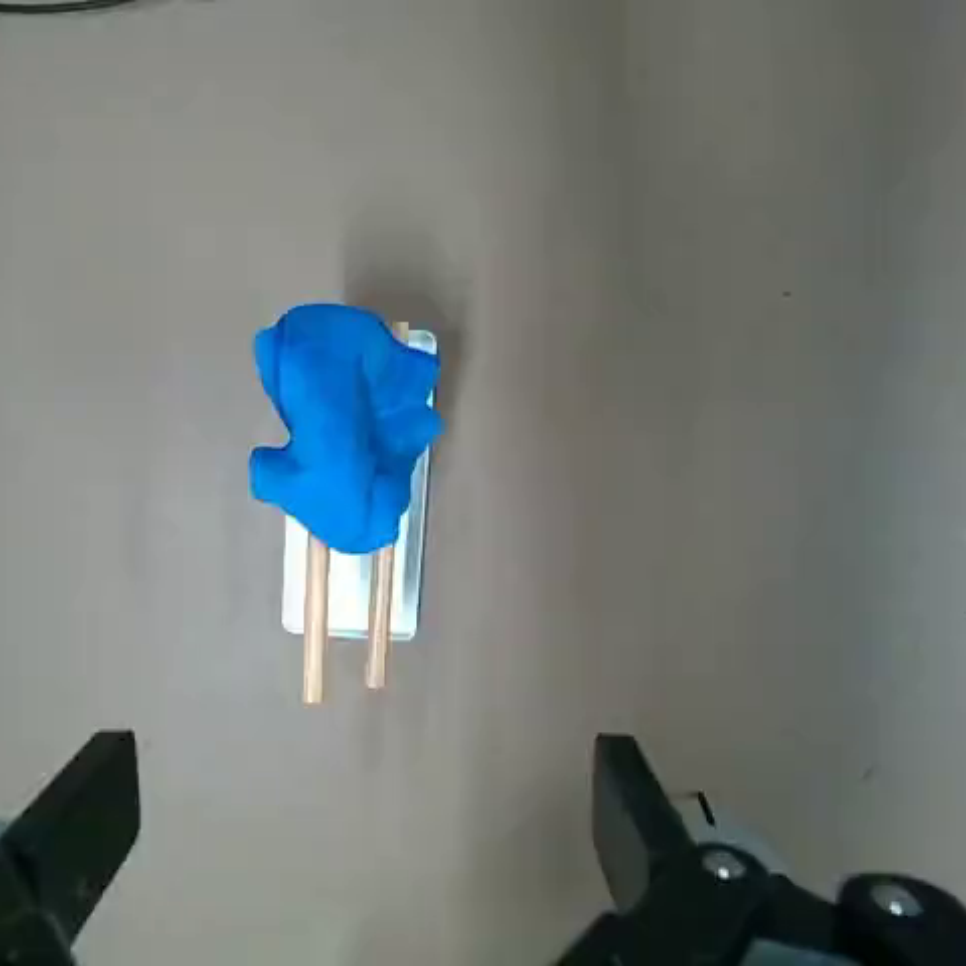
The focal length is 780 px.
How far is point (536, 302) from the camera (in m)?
0.585
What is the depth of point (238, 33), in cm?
56.0
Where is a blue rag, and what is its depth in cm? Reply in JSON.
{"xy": [349, 391], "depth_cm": 42.6}
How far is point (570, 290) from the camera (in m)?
0.584
